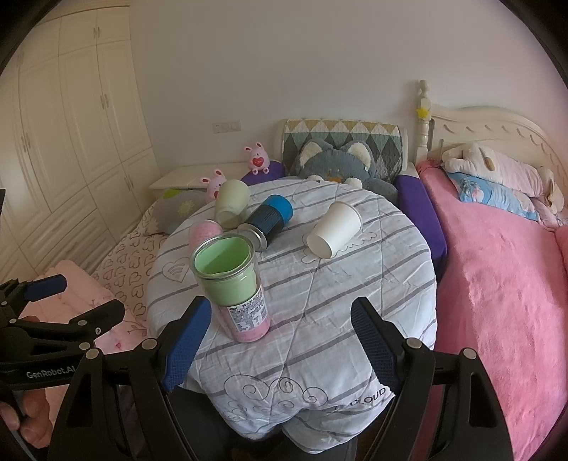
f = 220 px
- If the image were mirrored left-to-right, which side would the white paper cup seen at 340,225 be on relative to the pale green cup seen at 223,261, right or left?
A) left
B) right
- A)
- If this photo were mirrored by mistake, on which side of the white paper cup seen at 340,225 would the small pink cup seen at 202,231 appear, left or right?
A) left
B) right
- B)
- For an observer way out past the small pink cup seen at 202,231 and the pale green cup seen at 223,261, facing the camera, which would be the background object, the small pink cup seen at 202,231 or the pale green cup seen at 223,261?
A) the small pink cup
B) the pale green cup
- B)
